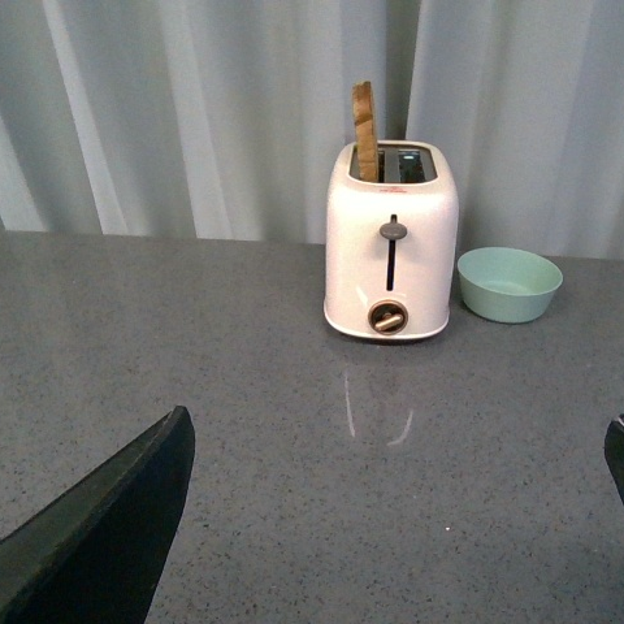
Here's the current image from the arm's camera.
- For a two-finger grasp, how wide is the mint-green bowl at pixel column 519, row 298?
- 0.113 metres
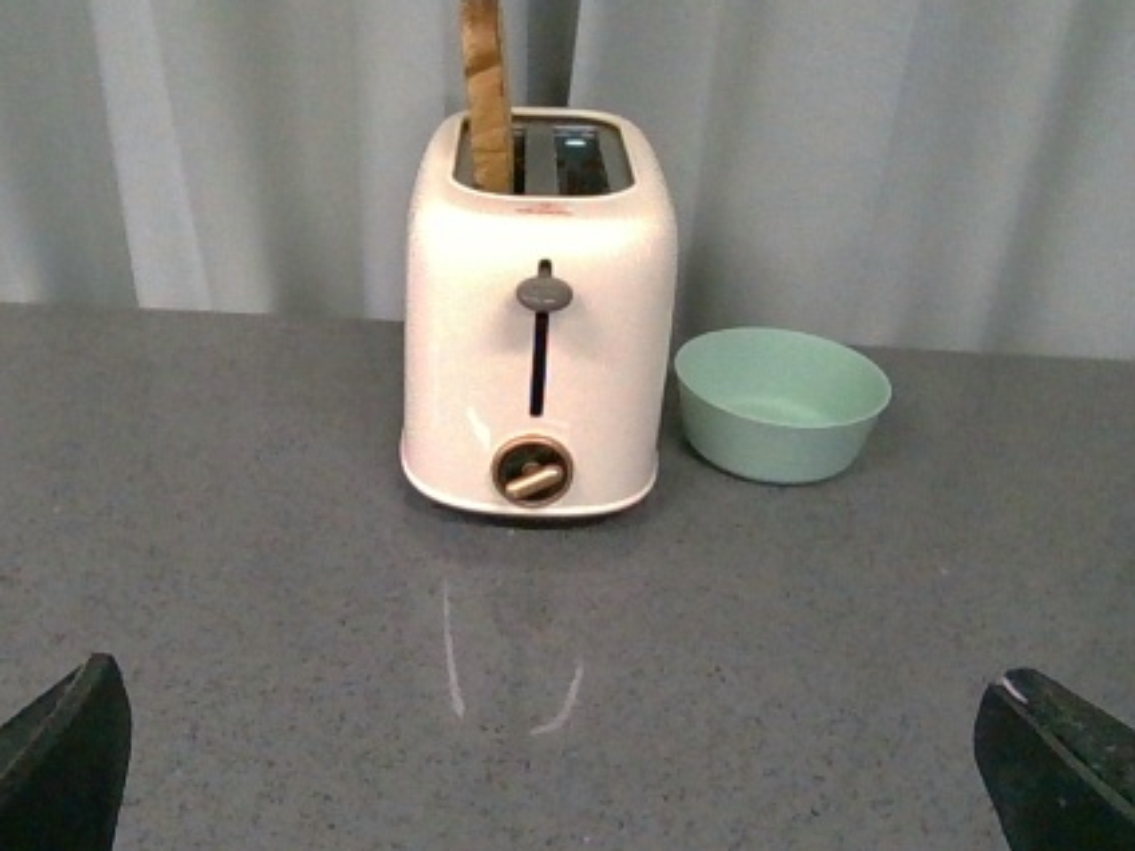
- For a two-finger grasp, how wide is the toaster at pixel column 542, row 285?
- 0.124 metres
